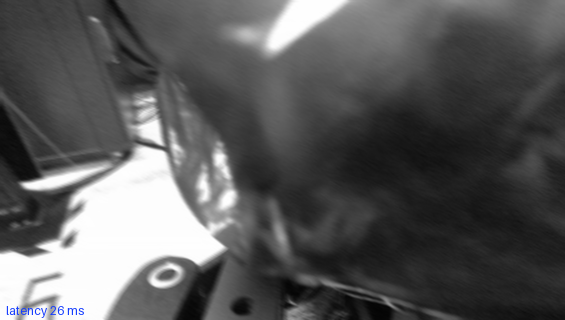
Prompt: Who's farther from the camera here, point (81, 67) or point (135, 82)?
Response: point (135, 82)

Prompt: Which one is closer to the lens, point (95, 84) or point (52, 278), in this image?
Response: point (52, 278)

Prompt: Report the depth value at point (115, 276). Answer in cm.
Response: 106.5cm

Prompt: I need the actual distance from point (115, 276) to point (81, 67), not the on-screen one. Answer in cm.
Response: 86.4cm

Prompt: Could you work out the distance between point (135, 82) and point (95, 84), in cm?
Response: 79.0cm

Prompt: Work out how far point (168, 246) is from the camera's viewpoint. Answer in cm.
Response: 118.0cm

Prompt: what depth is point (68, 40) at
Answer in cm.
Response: 114.1cm

